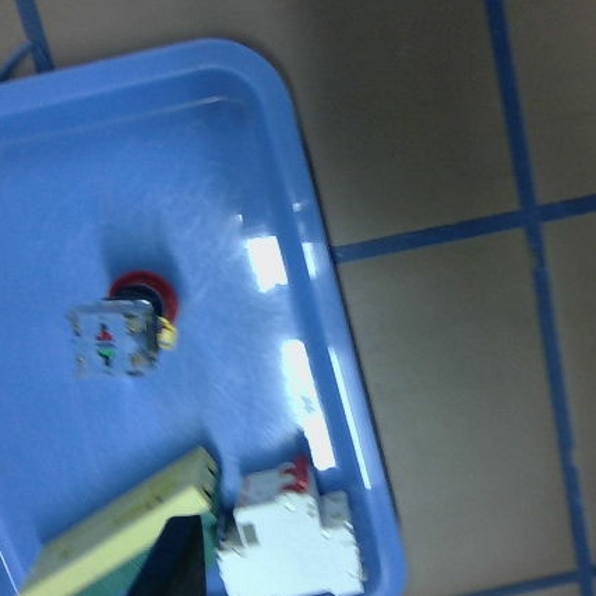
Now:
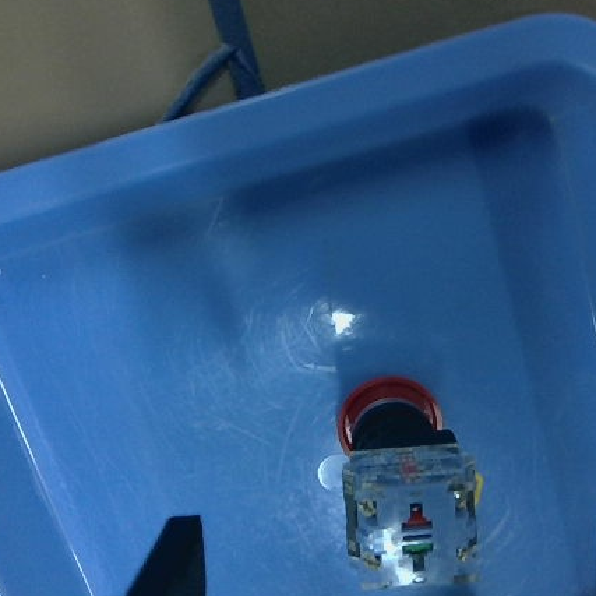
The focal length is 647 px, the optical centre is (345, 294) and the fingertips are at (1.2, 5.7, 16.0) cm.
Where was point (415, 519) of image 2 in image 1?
[103, 334]
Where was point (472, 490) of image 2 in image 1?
[150, 325]
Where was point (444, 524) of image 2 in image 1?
[120, 338]
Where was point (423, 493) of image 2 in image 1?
[107, 318]
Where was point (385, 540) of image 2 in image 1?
[87, 346]
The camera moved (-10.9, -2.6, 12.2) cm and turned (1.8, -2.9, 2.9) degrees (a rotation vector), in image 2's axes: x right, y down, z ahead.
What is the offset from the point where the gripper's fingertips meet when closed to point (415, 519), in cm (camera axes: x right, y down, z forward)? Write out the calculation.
In image 1: (103, 334)
Lens distortion: small
Without the rotation = (103, 334) rotated by (-1.8, 2.9, -2.9) degrees = (142, 365)
Parallax in x = 142 - 415 = -273 px
Pixels from centre = 142 - 345 = -203 px
Depth = (focal length × move right - pixels from centre × move ahead) / parallax = (647 × (-10.9) - (-203) × 12.2) / (-273) = (-7052.3 - (-2476.6)) / (-273) = -4575.7 / (-273) = 16.8 cm
Right of the camera = (x - centre x) × depth / focal length = (415 - 345) × 16.8 / 647 = 1.8 cm
Down from the camera = (y - centre y) × depth / focal length = (519 - 294) × 16.8 / 647 = 5.8 cm
Offset = (right, down, depth) - fingertips = (1.8, 5.8, 16.8) - (1.2, 5.7, 16.0) = (0.6, 0.1, 0.8) cm
If I closed now, would that point be between the fingertips? maybe
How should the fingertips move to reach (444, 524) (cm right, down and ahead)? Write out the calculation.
In image 1: (120, 338)
Lens distortion: small
Without the rotation = (120, 338) rotated by (-1.8, 2.9, -2.9) degrees = (158, 368)
Parallax in x = 158 - 444 = -286 px
Pixels from centre = 158 - 345 = -187 px
Depth = (focal length × move right - pixels from centre × move ahead) / parallax = (647 × (-10.9) - (-187) × 12.2) / (-286) = (-7052.3 - (-2281.4)) / (-286) = -4770.9 / (-286) = 16.7 cm
Right of the camera = (x - centre x) × depth / focal length = (444 - 345) × 16.7 / 647 = 2.6 cm
Down from the camera = (y - centre y) × depth / focal length = (524 - 294) × 16.7 / 647 = 5.9 cm
Offset = (right, down, depth) - fingertips = (2.6, 5.9, 16.7) - (1.2, 5.7, 16.0) = (1.4, 0.2, 0.7) cm
If I closed now, would that point be between the fingertips? maybe
